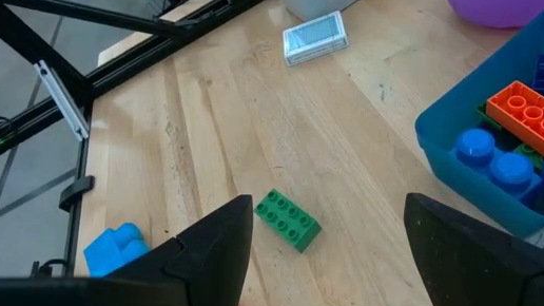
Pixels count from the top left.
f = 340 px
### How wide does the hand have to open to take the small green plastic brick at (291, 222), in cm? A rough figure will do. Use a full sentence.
The real width of the small green plastic brick at (291, 222) is roughly 3 cm.

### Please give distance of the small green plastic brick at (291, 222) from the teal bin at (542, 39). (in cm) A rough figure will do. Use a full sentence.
The Euclidean distance from the small green plastic brick at (291, 222) to the teal bin at (542, 39) measures 29 cm.

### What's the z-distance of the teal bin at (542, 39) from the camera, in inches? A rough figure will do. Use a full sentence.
Looking through the camera, the teal bin at (542, 39) is about 12 in away.

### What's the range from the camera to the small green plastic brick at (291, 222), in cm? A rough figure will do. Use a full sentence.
From where the picture was taken, the small green plastic brick at (291, 222) is about 32 cm away.

